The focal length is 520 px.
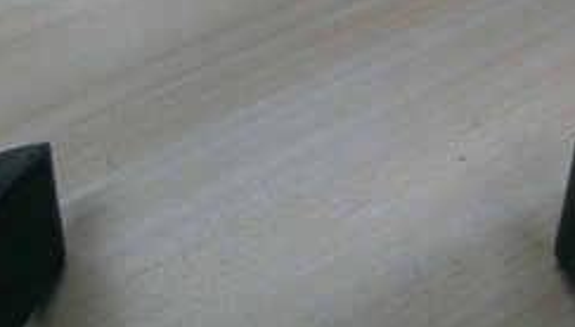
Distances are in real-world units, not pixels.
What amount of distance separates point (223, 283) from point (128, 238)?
25mm

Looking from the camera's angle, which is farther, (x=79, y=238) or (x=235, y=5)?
(x=235, y=5)

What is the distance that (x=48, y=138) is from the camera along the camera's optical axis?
130 millimetres

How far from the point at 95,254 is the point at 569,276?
0.107 m

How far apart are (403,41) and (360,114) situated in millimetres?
28

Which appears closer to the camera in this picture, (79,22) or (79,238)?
(79,238)

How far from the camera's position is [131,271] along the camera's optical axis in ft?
0.383

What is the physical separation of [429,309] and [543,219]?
3.6 centimetres

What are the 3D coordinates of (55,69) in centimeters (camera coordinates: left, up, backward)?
(6.4, 2.6, -13.7)

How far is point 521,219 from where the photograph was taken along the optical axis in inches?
4.93

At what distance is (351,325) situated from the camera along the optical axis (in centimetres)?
11.4

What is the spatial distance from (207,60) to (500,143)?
8.0 cm

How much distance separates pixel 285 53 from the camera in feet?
0.465

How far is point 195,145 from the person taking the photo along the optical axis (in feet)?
0.425

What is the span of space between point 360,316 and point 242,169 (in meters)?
0.043

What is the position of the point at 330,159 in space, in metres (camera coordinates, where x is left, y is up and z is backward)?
(-0.010, 0.001, -0.129)

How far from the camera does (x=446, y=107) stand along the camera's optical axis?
13.7 cm

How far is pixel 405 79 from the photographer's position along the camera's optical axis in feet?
0.458

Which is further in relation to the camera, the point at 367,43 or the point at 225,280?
the point at 367,43

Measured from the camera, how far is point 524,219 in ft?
0.411

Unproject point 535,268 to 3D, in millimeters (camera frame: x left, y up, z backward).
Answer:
(-56, -24, -121)
